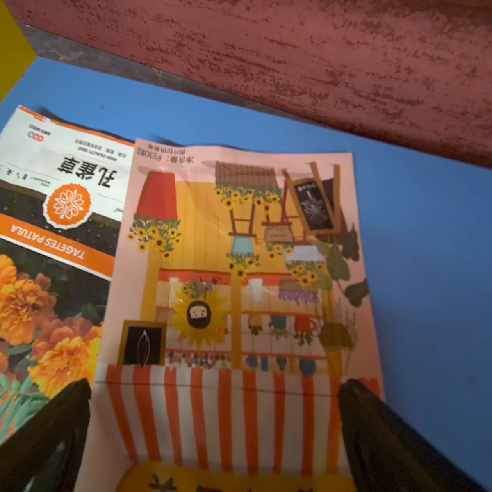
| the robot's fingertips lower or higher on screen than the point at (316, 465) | Higher |
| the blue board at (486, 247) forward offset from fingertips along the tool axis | 4.7 cm |
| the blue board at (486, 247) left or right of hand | Right |
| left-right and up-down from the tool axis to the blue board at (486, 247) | Right 12.3 cm, up 3.1 cm |
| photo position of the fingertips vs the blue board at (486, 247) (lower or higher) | Lower |
